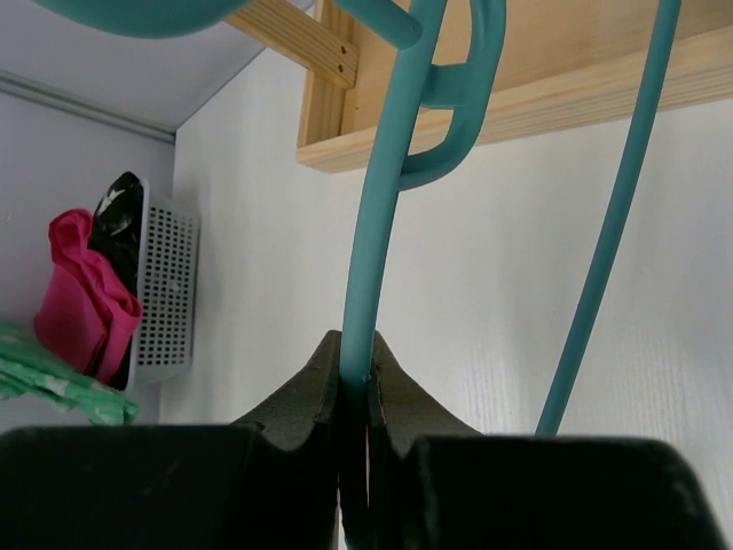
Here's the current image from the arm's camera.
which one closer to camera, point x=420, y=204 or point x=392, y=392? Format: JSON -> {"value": "point x=392, y=392"}
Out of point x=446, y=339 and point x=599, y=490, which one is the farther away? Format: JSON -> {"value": "point x=446, y=339"}
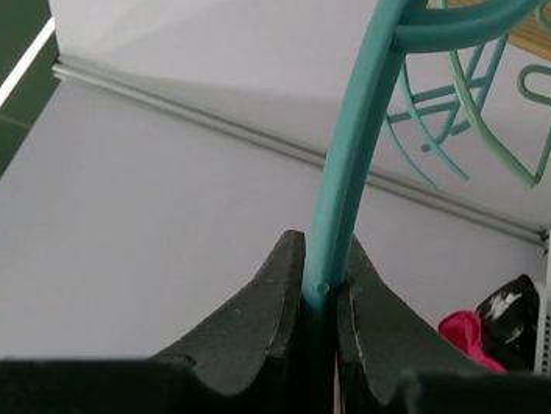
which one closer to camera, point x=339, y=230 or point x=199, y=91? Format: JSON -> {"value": "point x=339, y=230"}
